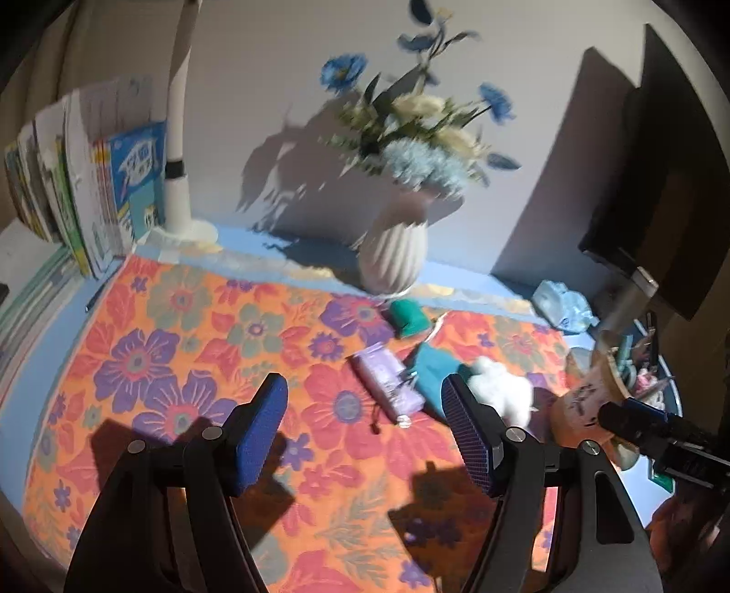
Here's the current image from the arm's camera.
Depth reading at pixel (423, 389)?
around 266 millimetres
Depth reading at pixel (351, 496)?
around 196 millimetres
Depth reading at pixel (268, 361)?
around 279 millimetres
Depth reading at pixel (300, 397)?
around 258 millimetres
